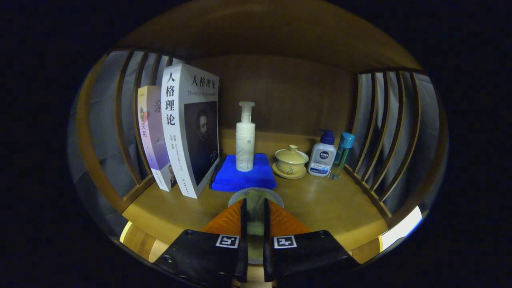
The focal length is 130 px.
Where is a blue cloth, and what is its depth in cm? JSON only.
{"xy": [232, 180], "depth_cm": 25.2}
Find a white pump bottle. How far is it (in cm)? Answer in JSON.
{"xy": [246, 127], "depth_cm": 26.2}
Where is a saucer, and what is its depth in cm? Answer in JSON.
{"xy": [278, 172], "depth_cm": 29.9}
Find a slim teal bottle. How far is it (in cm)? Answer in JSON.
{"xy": [347, 138], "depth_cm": 25.2}
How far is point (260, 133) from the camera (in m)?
0.369
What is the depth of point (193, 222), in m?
0.161
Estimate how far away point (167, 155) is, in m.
0.211
